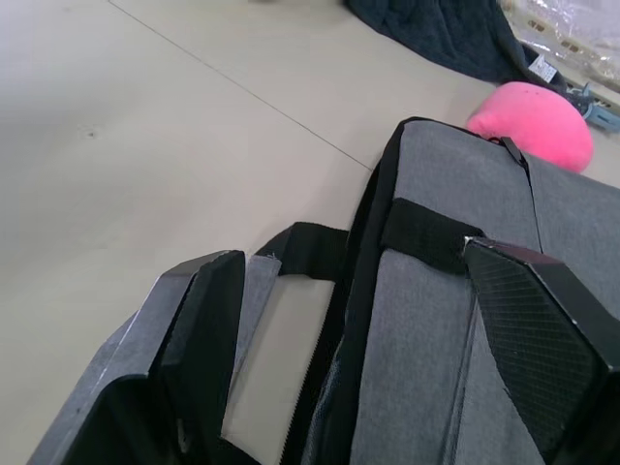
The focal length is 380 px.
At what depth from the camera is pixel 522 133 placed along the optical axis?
0.31 m

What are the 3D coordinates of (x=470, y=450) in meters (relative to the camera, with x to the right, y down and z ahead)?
(0.056, 0.078, 0.132)

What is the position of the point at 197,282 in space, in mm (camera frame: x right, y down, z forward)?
(-22, 10, 73)

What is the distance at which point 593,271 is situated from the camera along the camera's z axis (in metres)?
0.22

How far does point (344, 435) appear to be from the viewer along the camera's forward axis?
0.453 feet

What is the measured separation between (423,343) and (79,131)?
0.820 feet

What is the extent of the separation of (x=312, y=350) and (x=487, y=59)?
0.41m

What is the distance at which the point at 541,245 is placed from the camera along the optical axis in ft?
0.72

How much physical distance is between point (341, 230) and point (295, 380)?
96mm

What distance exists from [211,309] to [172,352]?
0.01 metres

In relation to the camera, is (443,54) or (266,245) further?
(443,54)

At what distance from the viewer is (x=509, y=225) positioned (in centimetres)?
21.9

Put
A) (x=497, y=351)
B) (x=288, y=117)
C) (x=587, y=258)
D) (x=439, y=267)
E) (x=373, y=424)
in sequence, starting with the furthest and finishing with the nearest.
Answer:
(x=288, y=117) > (x=587, y=258) > (x=439, y=267) > (x=373, y=424) > (x=497, y=351)

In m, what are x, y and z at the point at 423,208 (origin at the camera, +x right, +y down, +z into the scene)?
(0.063, -0.011, 0.211)

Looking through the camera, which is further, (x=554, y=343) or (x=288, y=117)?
(x=288, y=117)

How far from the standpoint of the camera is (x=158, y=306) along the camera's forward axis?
67 millimetres

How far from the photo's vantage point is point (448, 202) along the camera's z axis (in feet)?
0.72

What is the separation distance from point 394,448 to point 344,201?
0.559 feet

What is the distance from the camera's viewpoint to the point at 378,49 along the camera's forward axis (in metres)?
0.43

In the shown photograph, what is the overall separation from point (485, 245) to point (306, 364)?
129 millimetres

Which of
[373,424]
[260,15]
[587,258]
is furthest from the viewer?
[260,15]

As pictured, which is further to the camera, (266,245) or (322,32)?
(322,32)

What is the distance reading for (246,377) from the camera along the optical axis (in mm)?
186
